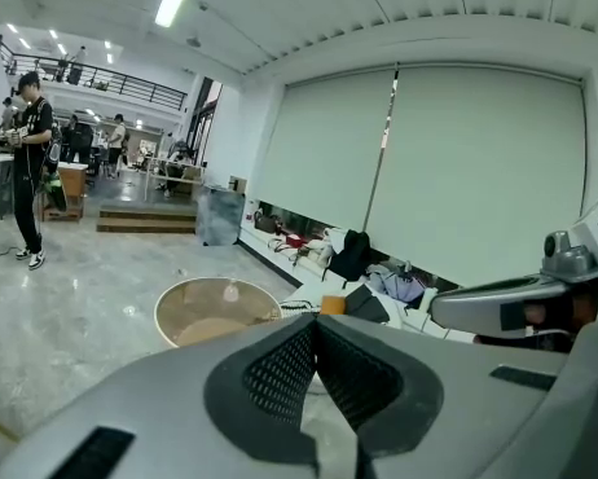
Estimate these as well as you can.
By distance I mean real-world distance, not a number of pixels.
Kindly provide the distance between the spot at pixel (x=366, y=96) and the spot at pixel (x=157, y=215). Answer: 3.32 m.
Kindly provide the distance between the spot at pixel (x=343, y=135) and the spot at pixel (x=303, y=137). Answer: 0.59 m.
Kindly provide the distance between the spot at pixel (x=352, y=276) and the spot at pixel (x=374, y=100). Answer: 1.78 m.
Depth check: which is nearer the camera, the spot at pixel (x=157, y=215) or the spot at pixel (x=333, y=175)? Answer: The spot at pixel (x=333, y=175).
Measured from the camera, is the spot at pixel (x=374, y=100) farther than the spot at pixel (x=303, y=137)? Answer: No.
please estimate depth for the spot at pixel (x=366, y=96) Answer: 1.68 m.
